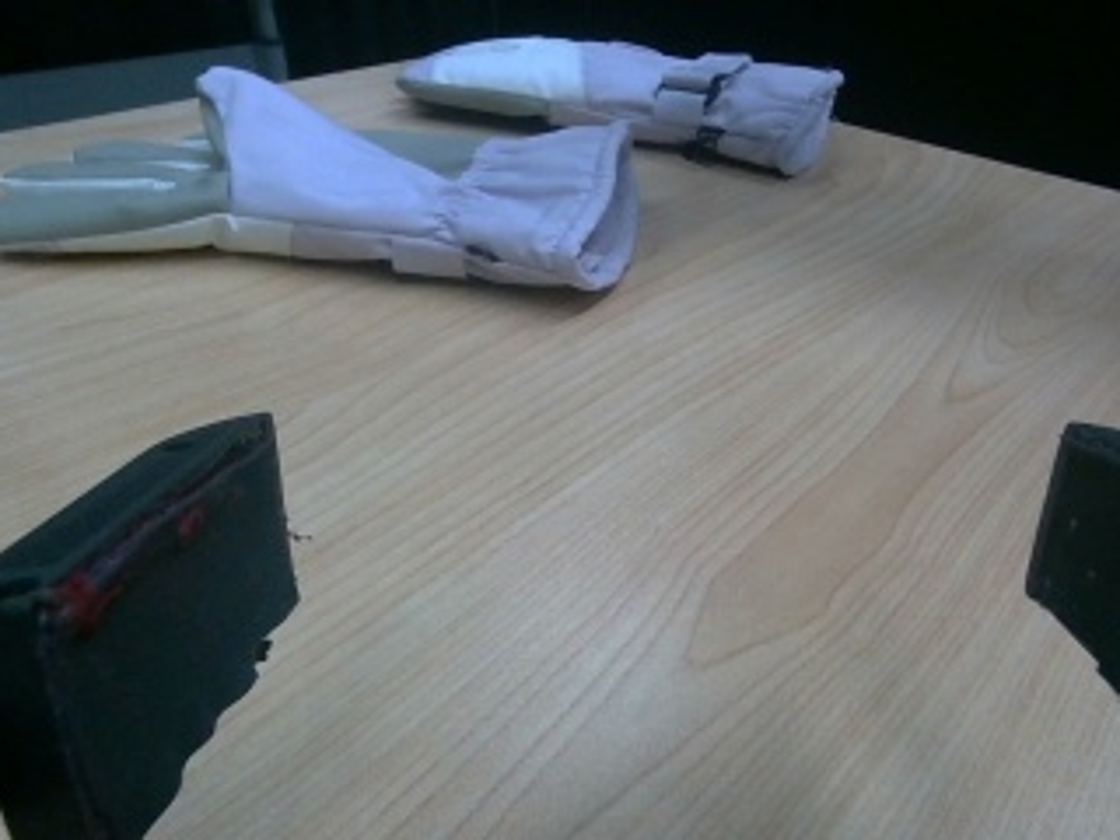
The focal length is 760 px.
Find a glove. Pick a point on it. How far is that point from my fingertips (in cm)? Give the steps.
Where the fingertips would meet: pixel (653, 471), depth ≈ 11.4 cm
Glove: pixel (509, 211), depth ≈ 25.7 cm
Ahead = object depth − fingertip depth = 25.7 − 11.4 = 14.3 cm
Right of the fingertips ≈ -3.6 cm
Down from the fingertips ≈ -7.8 cm
Straight-line distance = √(ahead² + right² + down²) = √(14.3² + (-3.6)² + (-7.8)²) = 16.7 cm
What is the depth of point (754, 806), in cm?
12.9
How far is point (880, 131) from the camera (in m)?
0.481
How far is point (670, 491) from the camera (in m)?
0.193
